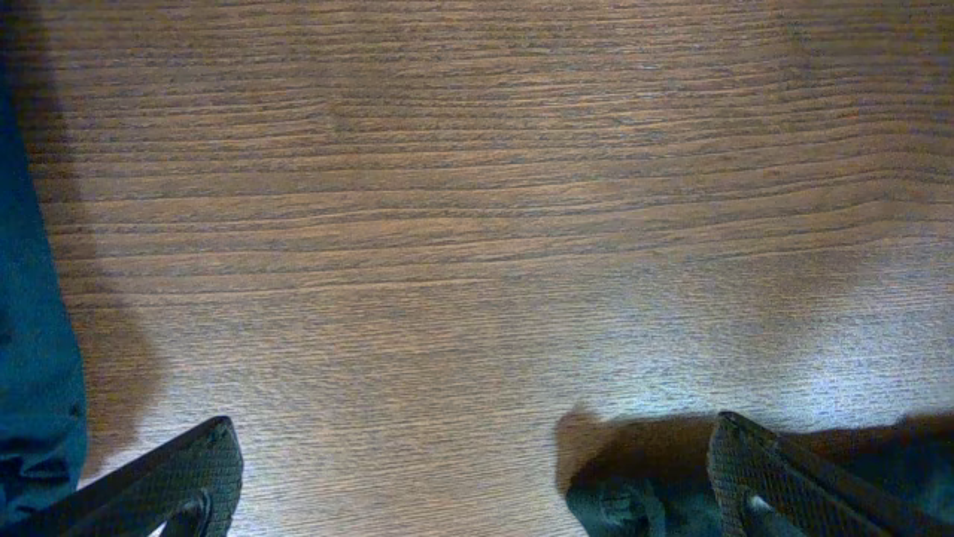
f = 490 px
Prompt: Which way should I jog the tool to line it up with the navy garment at 40,366, left or right? Tell me briefly.
Response: For the navy garment at 40,366, it's left.

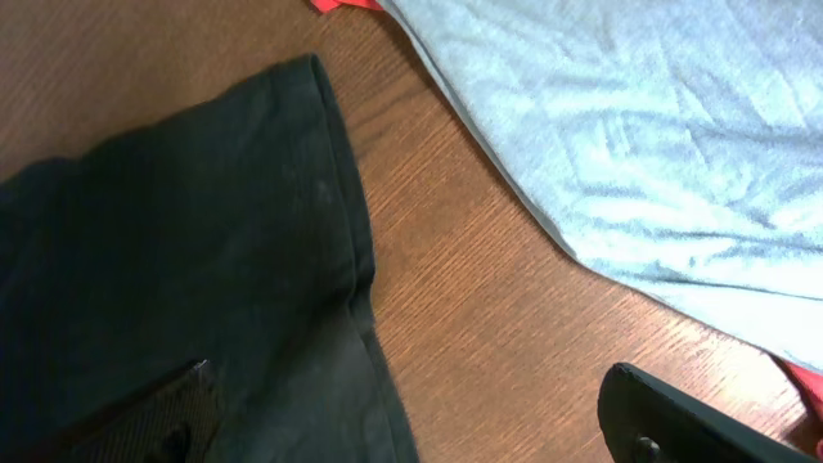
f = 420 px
Prompt: Which way should I jog the tool to line it up with the light grey-blue garment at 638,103, left or right? Tell me briefly.
Response: For the light grey-blue garment, it's right.

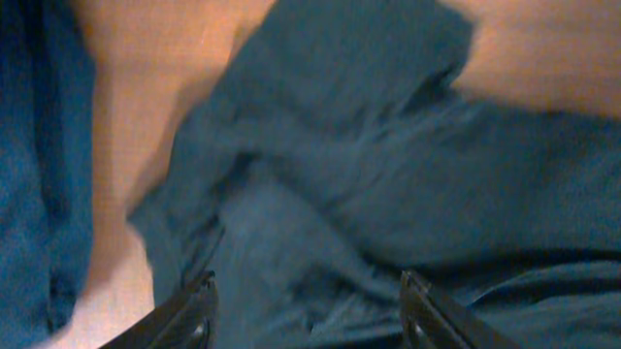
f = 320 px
Prompt: Which way should I jog the tool to line it up with the light grey-blue garment at 352,177, left or right? Tell me briefly.
Response: For the light grey-blue garment at 352,177, it's right.

